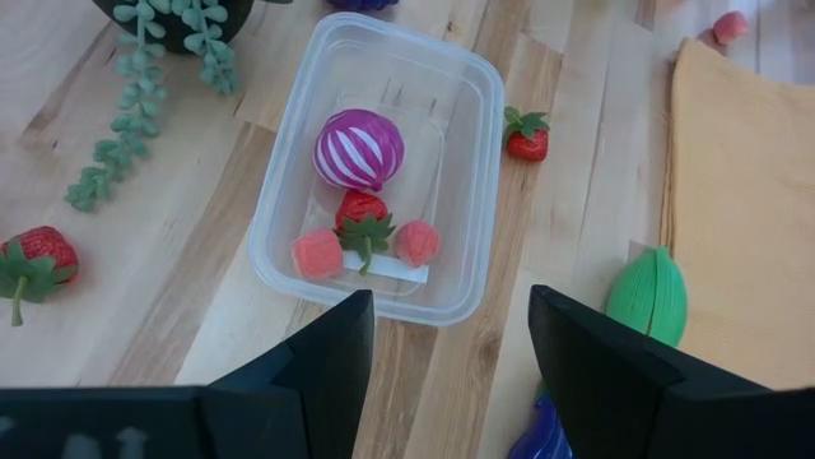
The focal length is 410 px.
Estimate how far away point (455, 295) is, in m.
0.222
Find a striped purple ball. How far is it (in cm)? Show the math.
Location: (361, 145)
Edge pixels: (319, 137), (400, 164)
Size in the image = sqrt((400 - 319)^2 + (164 - 137)^2) = 85 px
Real size ≈ 4.8 cm
Depth = focal length * real size / size in the image = 410 * 4.8 / 85 = 23.2 cm
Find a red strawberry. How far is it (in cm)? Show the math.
Location: (361, 204)
Edge pixels: (338, 211), (381, 201)
Size in the image = sqrt((381 - 338)^2 + (211 - 201)^2) = 44 px
Real size ≈ 2.6 cm
Depth = focal length * real size / size in the image = 410 * 2.6 / 44 = 24.2 cm
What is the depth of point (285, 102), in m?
0.277
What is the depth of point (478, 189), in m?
0.245
